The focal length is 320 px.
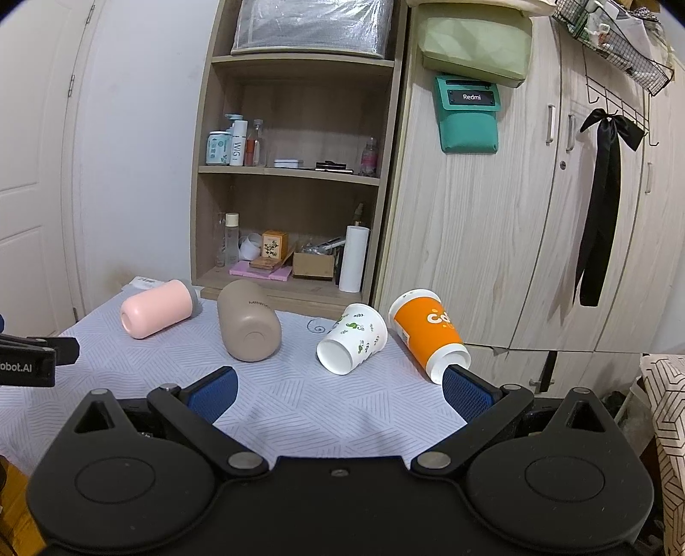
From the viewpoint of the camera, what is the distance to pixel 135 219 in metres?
1.09

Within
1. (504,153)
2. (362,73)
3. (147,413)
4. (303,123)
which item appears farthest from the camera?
(303,123)

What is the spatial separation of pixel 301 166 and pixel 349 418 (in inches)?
30.47

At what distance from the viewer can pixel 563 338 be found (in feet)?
2.47

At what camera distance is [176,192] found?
105.2 centimetres

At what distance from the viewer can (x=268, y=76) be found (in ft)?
2.39

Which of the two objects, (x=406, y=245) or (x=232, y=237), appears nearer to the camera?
(x=406, y=245)

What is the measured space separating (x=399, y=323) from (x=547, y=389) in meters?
0.70

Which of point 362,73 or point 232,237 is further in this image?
point 232,237

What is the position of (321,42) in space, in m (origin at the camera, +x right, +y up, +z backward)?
(-0.044, 0.574, -0.549)

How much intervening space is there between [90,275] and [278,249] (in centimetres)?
104.1

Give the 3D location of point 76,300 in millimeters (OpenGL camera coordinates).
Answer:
(-1259, -18, -1132)

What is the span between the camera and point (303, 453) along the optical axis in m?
0.26

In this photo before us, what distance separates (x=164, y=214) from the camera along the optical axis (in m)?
1.08

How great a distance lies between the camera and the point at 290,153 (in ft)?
3.02

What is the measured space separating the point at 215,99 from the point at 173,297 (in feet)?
1.94

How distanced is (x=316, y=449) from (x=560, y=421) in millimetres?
245

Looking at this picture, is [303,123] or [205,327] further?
[303,123]

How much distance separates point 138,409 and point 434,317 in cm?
38.8

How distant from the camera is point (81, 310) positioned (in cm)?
117.2

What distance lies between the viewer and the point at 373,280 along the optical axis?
0.79 meters

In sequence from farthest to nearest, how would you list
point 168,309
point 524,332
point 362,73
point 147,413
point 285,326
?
point 524,332 > point 362,73 > point 285,326 > point 168,309 > point 147,413

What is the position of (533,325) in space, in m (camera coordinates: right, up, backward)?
(0.514, -0.076, -0.737)
